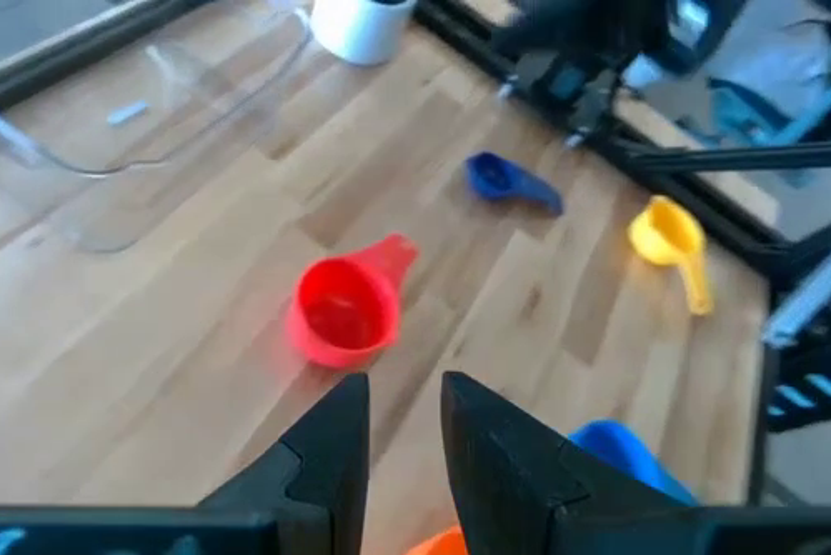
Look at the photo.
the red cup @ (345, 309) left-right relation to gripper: left
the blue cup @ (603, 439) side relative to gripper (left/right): right
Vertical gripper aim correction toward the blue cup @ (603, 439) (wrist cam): down
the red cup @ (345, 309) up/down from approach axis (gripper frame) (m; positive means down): 0.100
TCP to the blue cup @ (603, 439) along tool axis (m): 0.276
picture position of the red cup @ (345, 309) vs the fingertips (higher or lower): higher
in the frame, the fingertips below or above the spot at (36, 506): above
